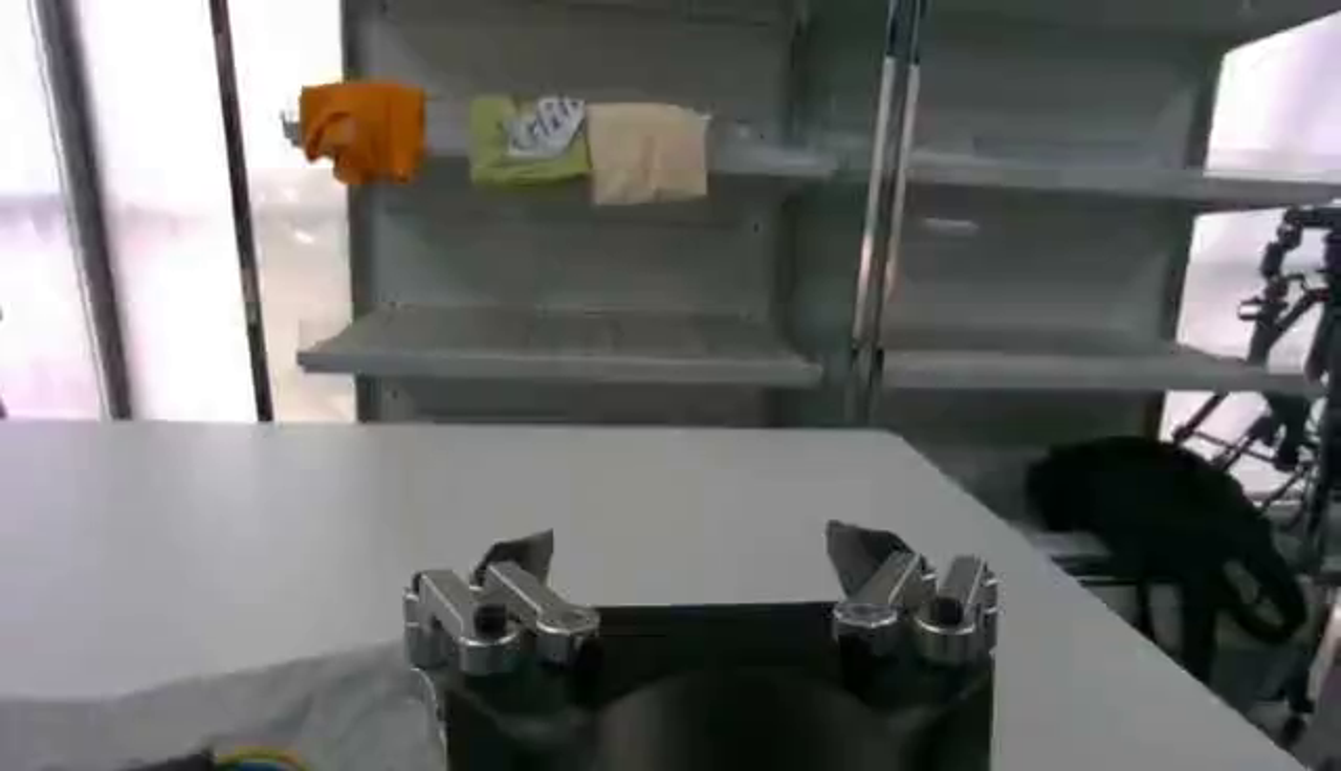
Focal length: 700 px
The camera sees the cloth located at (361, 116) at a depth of 1.063 metres.
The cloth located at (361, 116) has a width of 0.185 metres.
